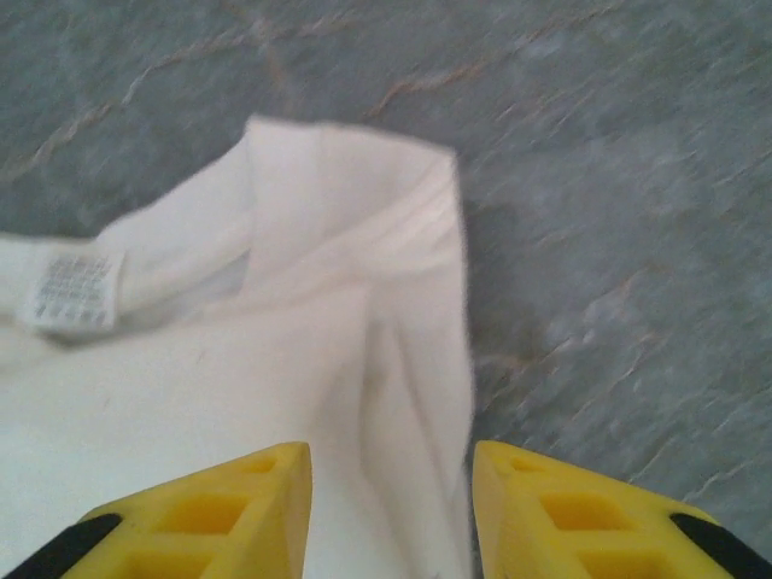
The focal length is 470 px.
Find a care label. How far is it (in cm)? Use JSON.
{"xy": [70, 300], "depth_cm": 14.9}
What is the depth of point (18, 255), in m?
0.165
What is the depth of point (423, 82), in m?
0.139
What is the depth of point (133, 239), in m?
0.157
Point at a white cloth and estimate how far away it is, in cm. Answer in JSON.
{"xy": [291, 286], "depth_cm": 13.1}
